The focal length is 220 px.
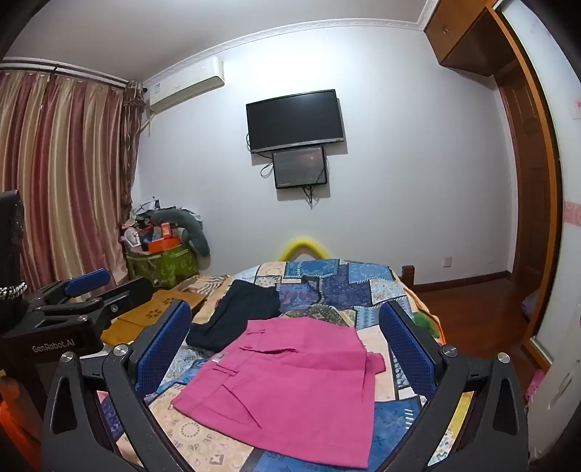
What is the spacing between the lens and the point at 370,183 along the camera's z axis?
159.0 cm

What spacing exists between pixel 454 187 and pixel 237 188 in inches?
72.70

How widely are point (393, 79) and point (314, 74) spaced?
2.188 feet

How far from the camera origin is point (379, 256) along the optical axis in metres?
1.698

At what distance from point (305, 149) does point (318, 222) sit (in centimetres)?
56.7

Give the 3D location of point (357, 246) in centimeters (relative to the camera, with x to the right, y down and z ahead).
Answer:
(58.5, 4.3, 172.0)

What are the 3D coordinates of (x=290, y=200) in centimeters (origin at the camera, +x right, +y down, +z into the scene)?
(5.2, -31.8, 175.8)

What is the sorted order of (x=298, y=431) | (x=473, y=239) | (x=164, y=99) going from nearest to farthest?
(x=298, y=431), (x=473, y=239), (x=164, y=99)

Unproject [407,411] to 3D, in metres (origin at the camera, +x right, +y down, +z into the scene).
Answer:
(0.203, 0.282, 0.247)

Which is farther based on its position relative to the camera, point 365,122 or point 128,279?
point 128,279

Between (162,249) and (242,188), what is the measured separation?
0.833m

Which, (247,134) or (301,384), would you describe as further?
(247,134)

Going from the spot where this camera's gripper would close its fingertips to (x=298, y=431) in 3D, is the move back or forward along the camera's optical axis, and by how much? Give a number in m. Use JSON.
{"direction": "forward", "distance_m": 0.097}

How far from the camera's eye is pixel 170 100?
171.5 centimetres

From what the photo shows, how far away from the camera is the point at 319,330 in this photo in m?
0.565

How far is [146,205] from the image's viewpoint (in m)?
1.866

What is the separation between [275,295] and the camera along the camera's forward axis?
0.792 meters

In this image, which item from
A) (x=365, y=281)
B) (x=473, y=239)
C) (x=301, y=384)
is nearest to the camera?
(x=301, y=384)

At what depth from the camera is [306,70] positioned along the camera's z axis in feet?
4.834

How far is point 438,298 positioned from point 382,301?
1.294 meters

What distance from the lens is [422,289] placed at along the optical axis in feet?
5.411

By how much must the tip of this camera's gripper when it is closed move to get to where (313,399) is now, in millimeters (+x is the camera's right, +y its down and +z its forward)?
(47, 221, 167)

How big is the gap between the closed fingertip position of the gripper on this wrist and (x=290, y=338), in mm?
439

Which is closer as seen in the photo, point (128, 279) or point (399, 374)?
point (399, 374)

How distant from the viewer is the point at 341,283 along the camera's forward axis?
886 millimetres

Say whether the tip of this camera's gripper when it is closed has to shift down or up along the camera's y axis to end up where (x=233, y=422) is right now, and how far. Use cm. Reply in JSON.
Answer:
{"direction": "down", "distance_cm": 21.8}

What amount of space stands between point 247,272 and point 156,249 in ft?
3.255
